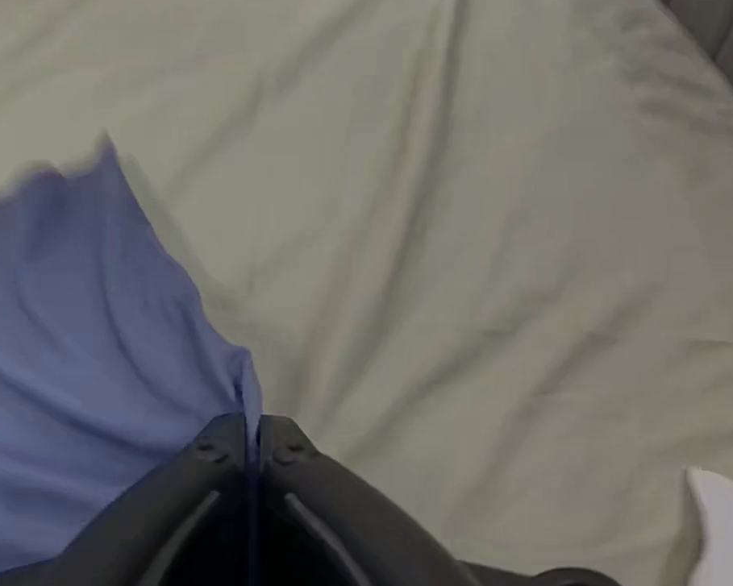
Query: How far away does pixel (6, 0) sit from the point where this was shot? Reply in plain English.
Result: Estimated at 26.6 cm.
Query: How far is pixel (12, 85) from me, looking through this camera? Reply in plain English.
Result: Estimated at 22.4 cm.
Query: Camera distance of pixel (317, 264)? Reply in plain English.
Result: Close to 22.0 cm.
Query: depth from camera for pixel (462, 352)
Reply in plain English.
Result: Pixel (462, 352) sits about 21.8 cm away.
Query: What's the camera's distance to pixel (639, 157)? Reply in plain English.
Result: Looks like 33.4 cm.
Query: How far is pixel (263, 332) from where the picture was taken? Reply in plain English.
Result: Roughly 19.8 cm from the viewpoint.
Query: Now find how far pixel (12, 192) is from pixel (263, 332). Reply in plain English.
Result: Somewhere around 15.4 cm.
